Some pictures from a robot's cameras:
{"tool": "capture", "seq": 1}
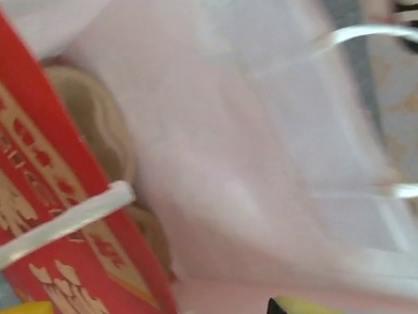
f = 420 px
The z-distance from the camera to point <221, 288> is 32.2 cm.
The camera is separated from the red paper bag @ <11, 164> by 15.3 cm.
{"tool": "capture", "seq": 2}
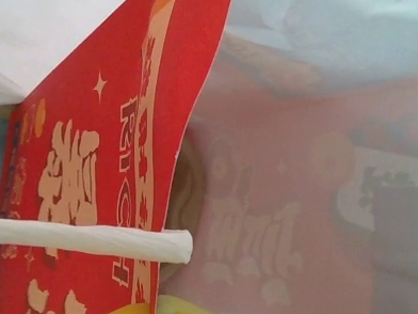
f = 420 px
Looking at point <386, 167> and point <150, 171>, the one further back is point <386, 167>.
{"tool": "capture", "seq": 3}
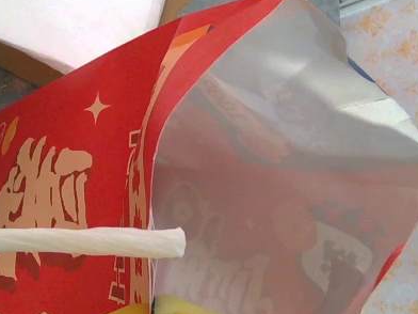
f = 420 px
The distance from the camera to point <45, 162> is 16.7 cm.
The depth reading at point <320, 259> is 20.8 cm.
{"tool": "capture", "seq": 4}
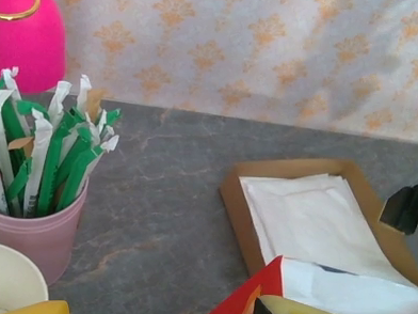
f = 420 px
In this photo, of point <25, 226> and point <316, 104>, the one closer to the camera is point <25, 226>.
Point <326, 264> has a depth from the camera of 57.8 cm.
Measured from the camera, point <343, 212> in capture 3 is 20.7 cm away.
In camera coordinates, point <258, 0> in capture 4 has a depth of 59.1 cm.
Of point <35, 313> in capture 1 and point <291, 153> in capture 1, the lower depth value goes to point <35, 313> in capture 1.
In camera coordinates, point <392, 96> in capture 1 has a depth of 76.0 cm.
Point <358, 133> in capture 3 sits 18.9 cm from the camera.
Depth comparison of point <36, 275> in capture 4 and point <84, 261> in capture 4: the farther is point <84, 261> in capture 4.
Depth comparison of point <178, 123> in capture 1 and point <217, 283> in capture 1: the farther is point <217, 283> in capture 1.
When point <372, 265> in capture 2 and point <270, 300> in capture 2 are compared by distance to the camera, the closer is point <372, 265> in capture 2.
